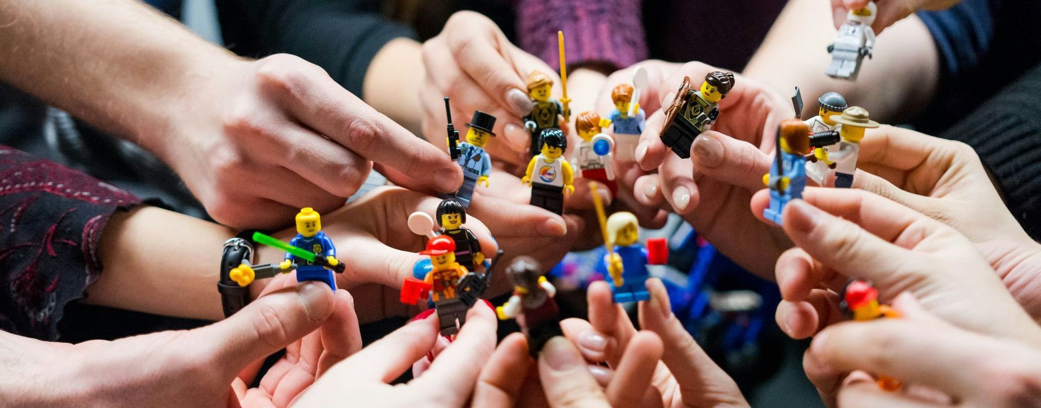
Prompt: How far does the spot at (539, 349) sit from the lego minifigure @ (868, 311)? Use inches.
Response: 4.8 inches

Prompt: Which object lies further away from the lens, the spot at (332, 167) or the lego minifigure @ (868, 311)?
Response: the spot at (332, 167)

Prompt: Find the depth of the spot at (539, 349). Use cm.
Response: 29.5 centimeters

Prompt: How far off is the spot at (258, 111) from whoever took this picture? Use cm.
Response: 36.5 centimeters

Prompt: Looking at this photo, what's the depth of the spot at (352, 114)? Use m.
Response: 0.364 meters

